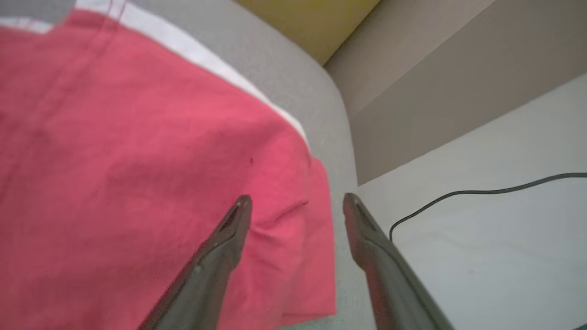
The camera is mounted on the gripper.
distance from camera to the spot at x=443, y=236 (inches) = 19
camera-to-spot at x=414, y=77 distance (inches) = 13
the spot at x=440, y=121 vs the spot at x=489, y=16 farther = spot at x=440, y=121
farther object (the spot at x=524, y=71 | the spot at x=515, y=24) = spot at x=524, y=71
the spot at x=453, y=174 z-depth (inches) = 19
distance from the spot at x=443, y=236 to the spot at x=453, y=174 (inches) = 5
